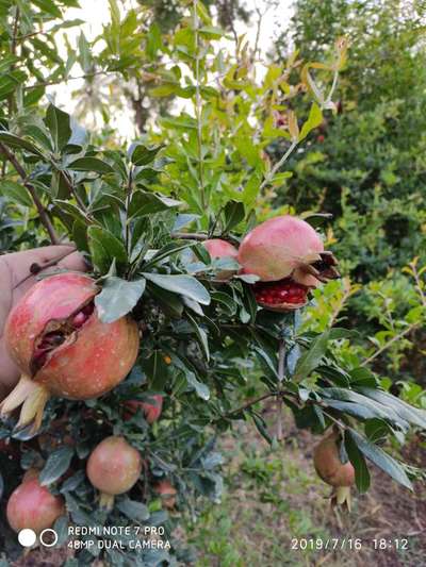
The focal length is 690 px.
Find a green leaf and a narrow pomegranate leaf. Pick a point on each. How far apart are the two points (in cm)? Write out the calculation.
Green leaf: at (181, 286), depth ~ 47.2 cm
Narrow pomegranate leaf: at (365, 403), depth ~ 56.8 cm
Difference across the image ~ 17.7 cm
Depth difference = 56.8 - 47.2 = 9.6 cm
Straight-line distance = sqrt(difference across the image**2 + depth difference**2) = sqrt(17.7**2 + 9.6**2) = 20.1 cm
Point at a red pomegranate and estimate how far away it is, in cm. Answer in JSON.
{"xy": [285, 262], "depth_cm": 53.1}
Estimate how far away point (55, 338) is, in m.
0.481
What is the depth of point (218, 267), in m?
0.533
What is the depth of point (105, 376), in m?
0.488
